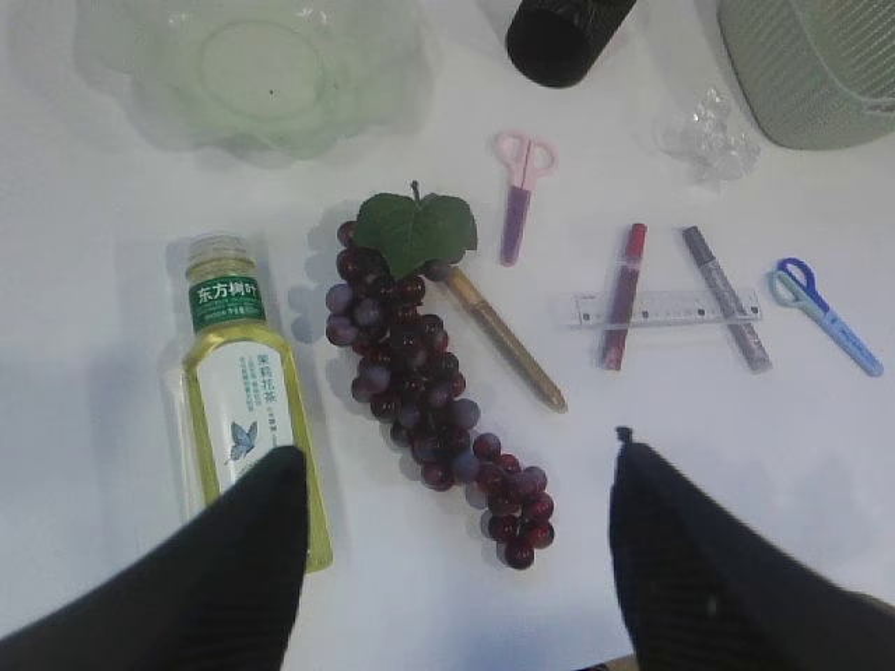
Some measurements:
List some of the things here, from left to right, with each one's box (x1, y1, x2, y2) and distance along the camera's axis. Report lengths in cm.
- crumpled clear plastic: [80, 0, 431, 158], 52.0 cm
- grape bunch: [326, 222, 554, 569], 41.5 cm
- pink scissors: [496, 131, 558, 266], 56.0 cm
- black cup: [506, 0, 635, 88], 55.6 cm
- clear ruler: [555, 289, 762, 330], 53.9 cm
- red pen: [600, 224, 646, 370], 51.2 cm
- crumpled clear plastic: [656, 88, 761, 183], 62.4 cm
- gray pen: [682, 226, 772, 373], 54.8 cm
- green plastic basket: [719, 0, 895, 150], 58.0 cm
- blue scissors: [769, 257, 884, 376], 58.9 cm

